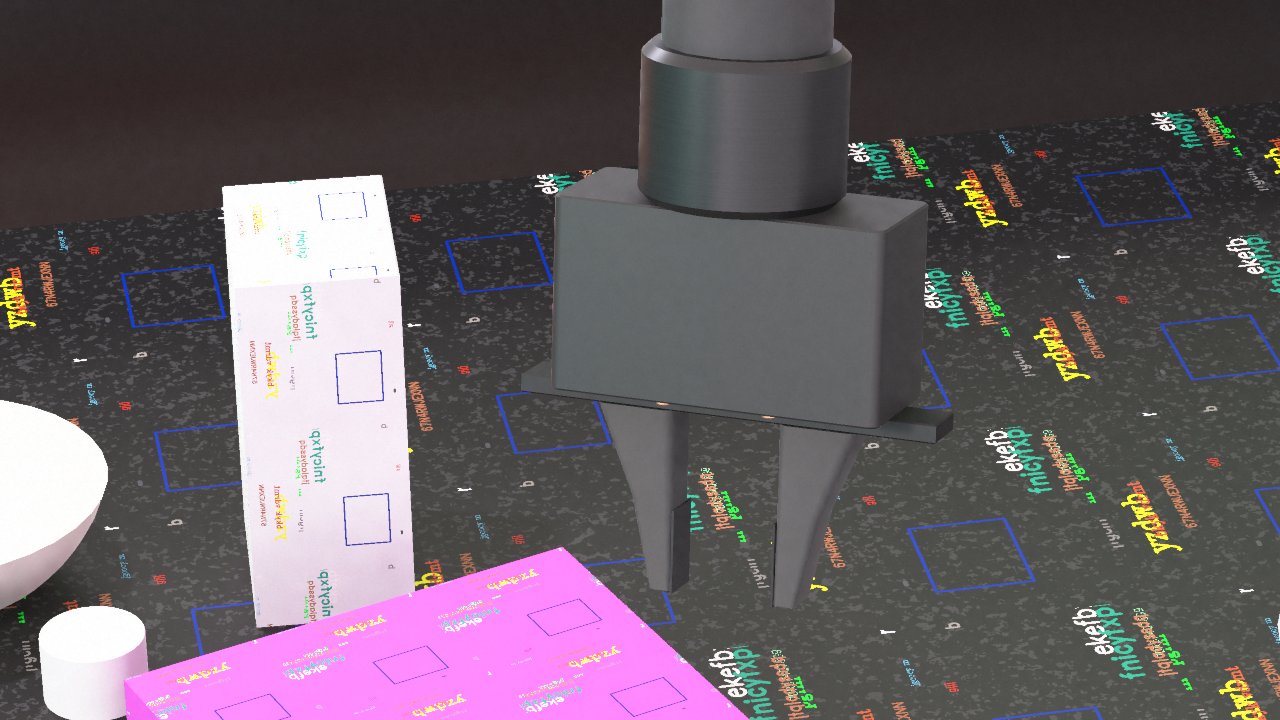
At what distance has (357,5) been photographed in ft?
8.497

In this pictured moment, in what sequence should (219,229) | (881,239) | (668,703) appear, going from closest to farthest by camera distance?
(881,239), (668,703), (219,229)

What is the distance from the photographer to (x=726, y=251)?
5.161ft

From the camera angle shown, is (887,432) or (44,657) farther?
(44,657)

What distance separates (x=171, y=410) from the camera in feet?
7.642

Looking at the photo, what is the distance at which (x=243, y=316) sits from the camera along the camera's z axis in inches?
82.53

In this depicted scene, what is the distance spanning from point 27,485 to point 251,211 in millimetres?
175

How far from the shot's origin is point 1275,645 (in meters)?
2.139

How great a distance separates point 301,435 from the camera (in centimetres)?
212.5

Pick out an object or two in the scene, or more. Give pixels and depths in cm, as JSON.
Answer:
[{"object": "cylinder", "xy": [91, 661], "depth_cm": 209.3}]

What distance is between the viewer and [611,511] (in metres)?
2.244

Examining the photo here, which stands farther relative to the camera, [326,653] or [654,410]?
[326,653]

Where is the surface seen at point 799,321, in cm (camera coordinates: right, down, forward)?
(4.7, -1.1, 157.0)

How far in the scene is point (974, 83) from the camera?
267.3cm

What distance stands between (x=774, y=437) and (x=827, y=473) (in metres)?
0.704

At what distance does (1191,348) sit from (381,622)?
1.541 feet

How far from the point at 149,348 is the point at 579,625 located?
39.3 centimetres

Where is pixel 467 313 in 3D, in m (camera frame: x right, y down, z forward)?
(-0.079, -0.021, 2.403)
